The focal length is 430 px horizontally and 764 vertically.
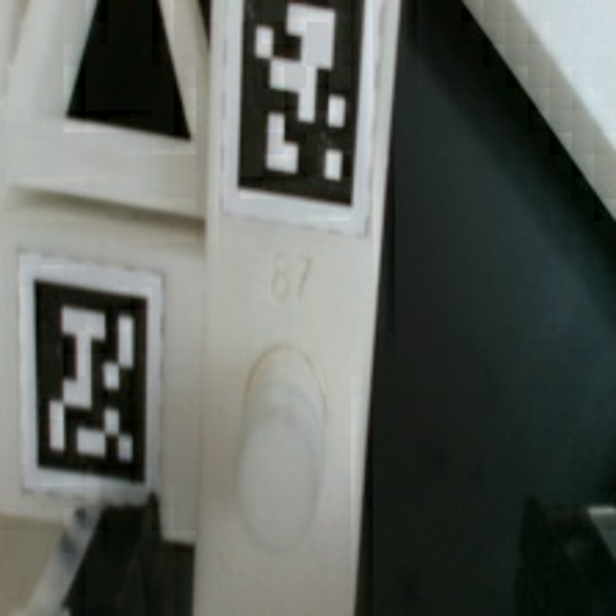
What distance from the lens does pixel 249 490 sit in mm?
66

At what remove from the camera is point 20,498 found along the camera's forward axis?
0.271 ft

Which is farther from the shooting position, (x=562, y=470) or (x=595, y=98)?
(x=562, y=470)

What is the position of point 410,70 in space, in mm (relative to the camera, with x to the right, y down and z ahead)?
(39, -51, 167)

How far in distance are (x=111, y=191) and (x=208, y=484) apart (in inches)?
1.42

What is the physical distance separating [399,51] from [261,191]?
0.361 ft

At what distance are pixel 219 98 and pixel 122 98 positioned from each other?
0.112 metres

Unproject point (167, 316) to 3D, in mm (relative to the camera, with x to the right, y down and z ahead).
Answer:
(-25, 1, 79)

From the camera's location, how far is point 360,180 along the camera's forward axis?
74 mm

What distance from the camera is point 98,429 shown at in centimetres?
8.1

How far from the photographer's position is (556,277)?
17.7cm

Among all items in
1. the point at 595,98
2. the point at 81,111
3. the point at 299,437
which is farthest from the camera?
the point at 81,111

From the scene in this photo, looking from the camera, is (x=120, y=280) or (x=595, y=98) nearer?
(x=120, y=280)

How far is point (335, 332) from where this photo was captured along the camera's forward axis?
0.252ft

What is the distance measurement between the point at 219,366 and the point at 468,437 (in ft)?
0.456

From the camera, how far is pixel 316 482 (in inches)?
2.66

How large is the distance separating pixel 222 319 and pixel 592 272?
16.4cm

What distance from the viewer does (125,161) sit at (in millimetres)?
83

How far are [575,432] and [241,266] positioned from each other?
0.169 metres

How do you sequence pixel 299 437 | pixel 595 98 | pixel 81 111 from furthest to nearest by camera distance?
pixel 81 111, pixel 595 98, pixel 299 437

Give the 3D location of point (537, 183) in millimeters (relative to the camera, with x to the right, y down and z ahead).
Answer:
(91, -28, 172)

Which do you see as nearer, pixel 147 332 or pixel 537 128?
pixel 147 332

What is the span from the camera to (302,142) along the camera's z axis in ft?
0.242
